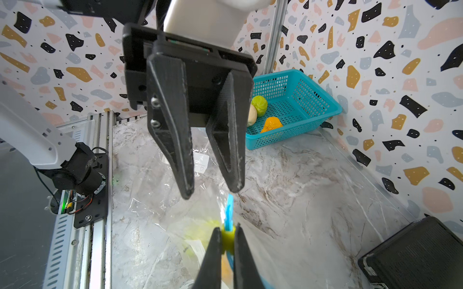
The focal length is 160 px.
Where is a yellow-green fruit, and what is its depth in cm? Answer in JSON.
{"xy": [259, 102], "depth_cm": 58.8}
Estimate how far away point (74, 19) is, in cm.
44.7
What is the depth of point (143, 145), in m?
0.551
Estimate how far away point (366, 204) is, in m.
0.442
